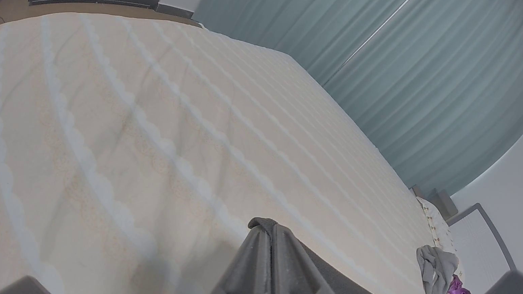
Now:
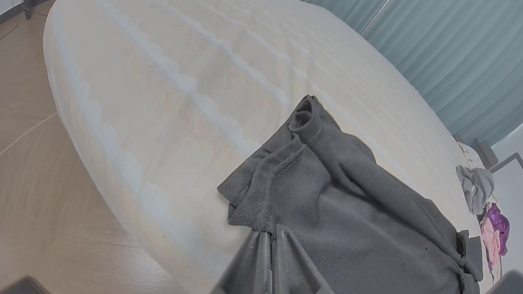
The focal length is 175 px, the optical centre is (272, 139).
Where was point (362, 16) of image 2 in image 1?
[326, 64]
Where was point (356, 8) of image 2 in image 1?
[322, 56]
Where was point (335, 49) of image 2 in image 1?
[277, 143]
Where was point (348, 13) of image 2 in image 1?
[313, 61]
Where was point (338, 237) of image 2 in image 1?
out of view
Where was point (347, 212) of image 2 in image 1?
out of view
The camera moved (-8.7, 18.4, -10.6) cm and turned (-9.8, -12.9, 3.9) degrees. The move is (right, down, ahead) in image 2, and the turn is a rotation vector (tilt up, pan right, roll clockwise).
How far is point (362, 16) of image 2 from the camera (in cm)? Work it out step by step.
In image 1: (326, 64)
Lens distortion: too large to triangulate
Estimated depth ≈ 118.8 cm
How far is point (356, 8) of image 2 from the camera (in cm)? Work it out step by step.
In image 1: (322, 56)
Lens distortion: too large to triangulate
Estimated depth ≈ 117.8 cm
